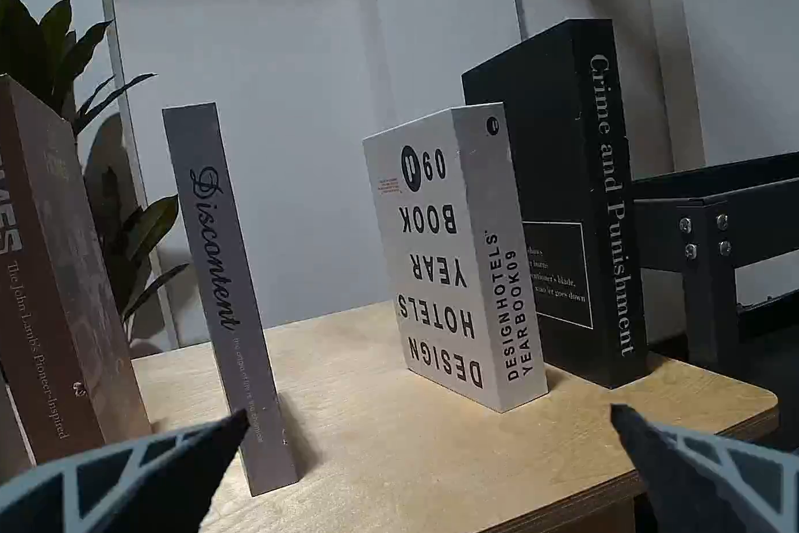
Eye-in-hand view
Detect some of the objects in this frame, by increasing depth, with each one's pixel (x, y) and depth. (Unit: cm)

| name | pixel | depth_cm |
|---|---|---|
| gray book | [209, 214] | 31.9 |
| black book | [558, 89] | 40.1 |
| white book | [449, 217] | 40.3 |

